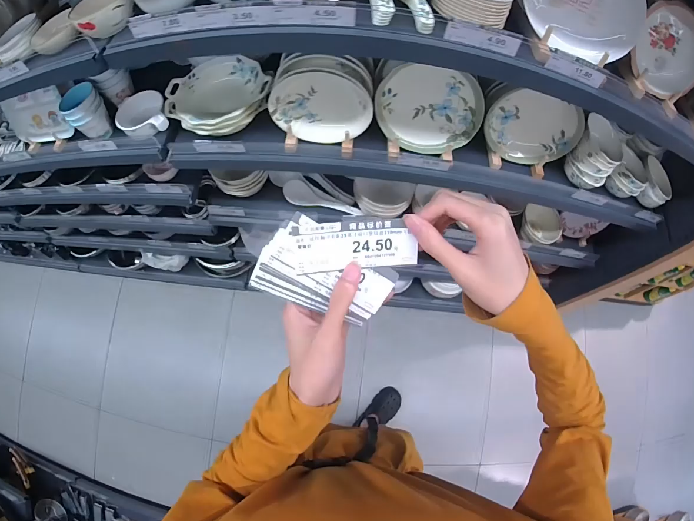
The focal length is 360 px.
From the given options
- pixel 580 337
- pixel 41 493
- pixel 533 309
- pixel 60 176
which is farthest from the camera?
pixel 580 337

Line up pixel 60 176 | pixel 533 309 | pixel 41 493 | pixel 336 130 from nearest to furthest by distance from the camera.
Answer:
1. pixel 533 309
2. pixel 336 130
3. pixel 60 176
4. pixel 41 493

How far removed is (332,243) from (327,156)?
439mm

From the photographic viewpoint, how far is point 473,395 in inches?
58.54

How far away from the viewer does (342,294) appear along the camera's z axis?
279 mm

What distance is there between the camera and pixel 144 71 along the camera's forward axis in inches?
28.35

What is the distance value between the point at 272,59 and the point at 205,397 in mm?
1390

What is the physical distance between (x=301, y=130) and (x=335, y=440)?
55.4 cm

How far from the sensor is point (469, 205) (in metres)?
0.26

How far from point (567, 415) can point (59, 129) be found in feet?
3.54

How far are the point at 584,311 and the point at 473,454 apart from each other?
3.171 feet

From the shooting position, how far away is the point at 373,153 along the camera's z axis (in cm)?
66.7

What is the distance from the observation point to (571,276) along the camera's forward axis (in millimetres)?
1299

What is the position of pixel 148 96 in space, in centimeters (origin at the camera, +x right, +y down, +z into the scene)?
(-40.1, -35.5, 61.6)

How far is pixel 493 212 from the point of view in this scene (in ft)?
0.86

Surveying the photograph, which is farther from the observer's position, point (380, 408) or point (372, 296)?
point (380, 408)

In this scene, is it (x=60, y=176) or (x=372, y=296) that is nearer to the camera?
(x=372, y=296)

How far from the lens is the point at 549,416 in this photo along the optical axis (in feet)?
1.14

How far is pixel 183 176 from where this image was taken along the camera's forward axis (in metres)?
0.82

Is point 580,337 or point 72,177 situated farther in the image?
point 580,337

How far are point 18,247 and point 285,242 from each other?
1.97 metres

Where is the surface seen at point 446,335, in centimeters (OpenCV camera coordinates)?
(46.3, 33.6, 158.6)

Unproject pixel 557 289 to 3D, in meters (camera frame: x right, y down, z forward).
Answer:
(0.898, 0.105, 1.338)
